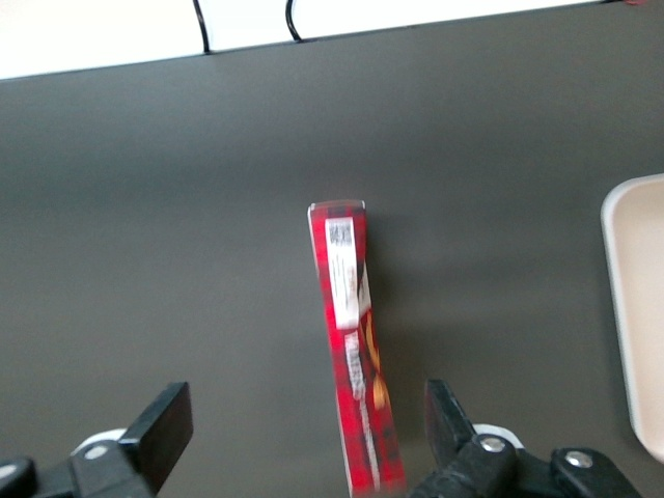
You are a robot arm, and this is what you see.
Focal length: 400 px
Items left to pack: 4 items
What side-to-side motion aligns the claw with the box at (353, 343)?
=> 1.0 inches right
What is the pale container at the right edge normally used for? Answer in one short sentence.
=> It is normally used for holding or carrying items.
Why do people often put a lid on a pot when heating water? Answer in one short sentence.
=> A lid traps heat so the water boils faster.
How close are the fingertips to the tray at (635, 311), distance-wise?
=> 14.5 inches
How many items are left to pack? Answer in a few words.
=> 4 items
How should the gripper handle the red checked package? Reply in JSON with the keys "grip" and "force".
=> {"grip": "close the jaws on its two long sides", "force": "gentle, to avoid crushing it"}
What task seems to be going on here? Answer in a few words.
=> Picking up a red package
